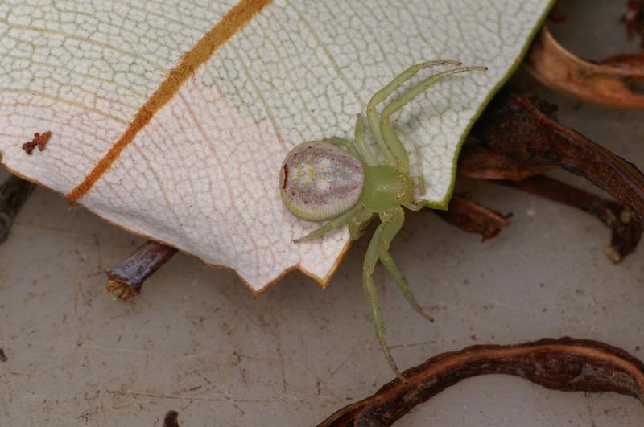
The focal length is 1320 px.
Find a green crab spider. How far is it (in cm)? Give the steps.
Pixel: (365, 187)
Endpoints: (391, 368), (394, 79)
Span in the image = sqrt((394 - 391)^2 + (368 - 79)^2) = 289 px
True span: about 1.8 cm
Distance = focal length * true span / span in the image = 1320 * 1.8 / 289 = 8.2 cm
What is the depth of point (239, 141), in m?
0.080
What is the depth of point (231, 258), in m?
0.081
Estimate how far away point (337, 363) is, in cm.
8.6
